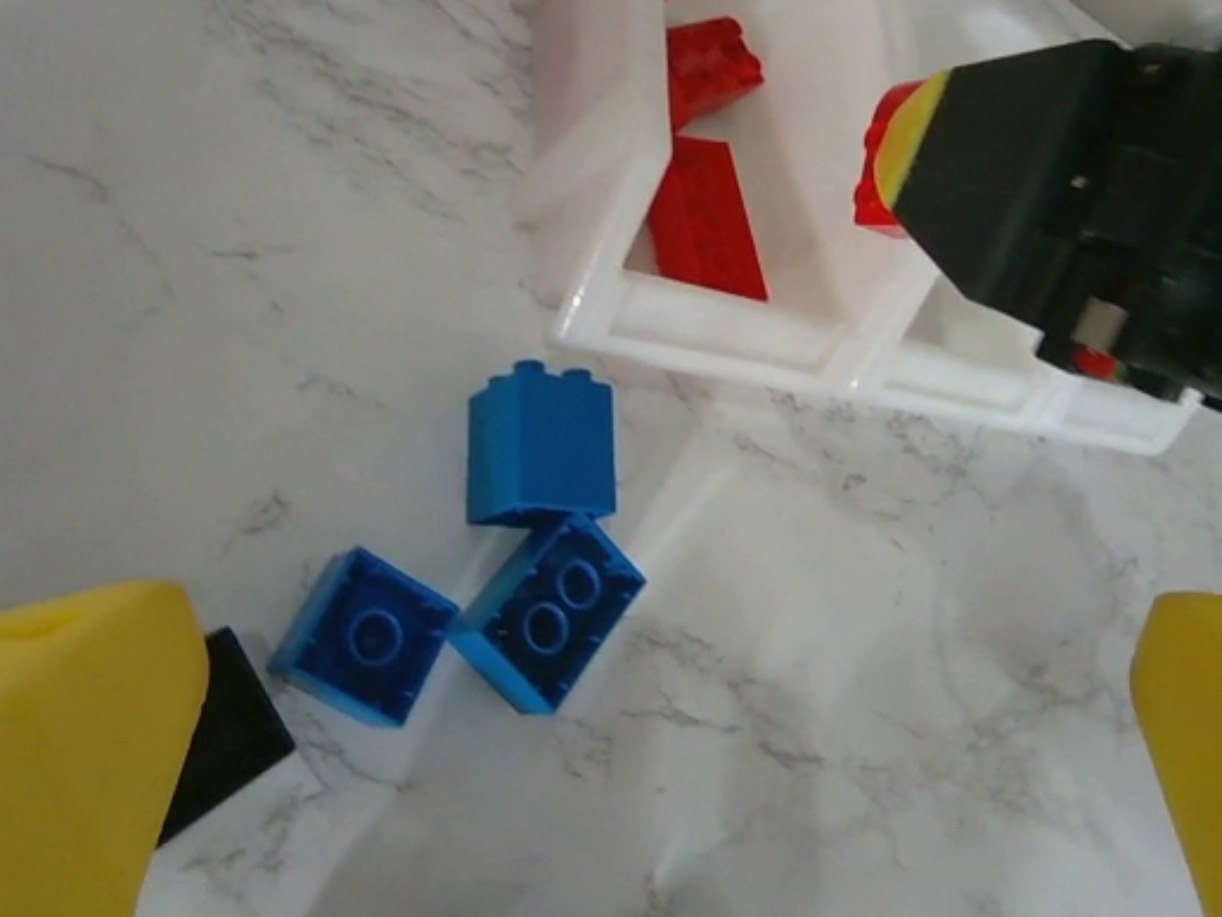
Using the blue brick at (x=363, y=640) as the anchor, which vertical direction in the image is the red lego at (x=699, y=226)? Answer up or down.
up
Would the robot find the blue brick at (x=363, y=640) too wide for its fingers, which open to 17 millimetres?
yep
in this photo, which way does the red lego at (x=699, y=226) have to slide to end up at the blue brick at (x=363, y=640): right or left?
left
